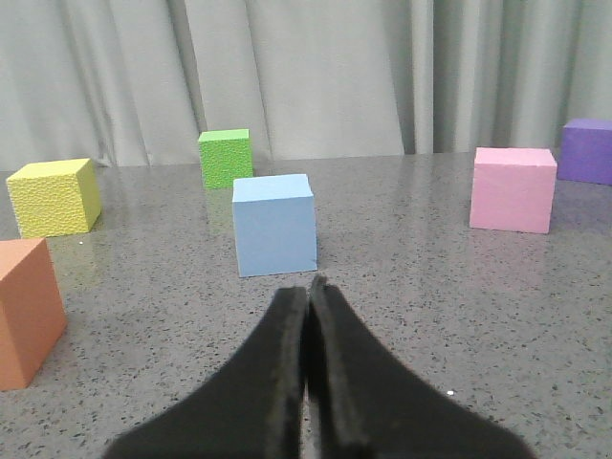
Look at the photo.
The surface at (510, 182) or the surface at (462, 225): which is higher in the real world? The surface at (510, 182)
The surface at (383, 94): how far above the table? 8.7 cm
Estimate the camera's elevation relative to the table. 16.6 cm
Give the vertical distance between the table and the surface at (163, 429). 12.0 cm
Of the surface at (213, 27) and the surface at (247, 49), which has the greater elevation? The surface at (213, 27)
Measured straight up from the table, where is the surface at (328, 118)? 5.6 cm
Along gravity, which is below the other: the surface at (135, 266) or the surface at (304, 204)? The surface at (135, 266)
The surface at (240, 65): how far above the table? 13.6 cm
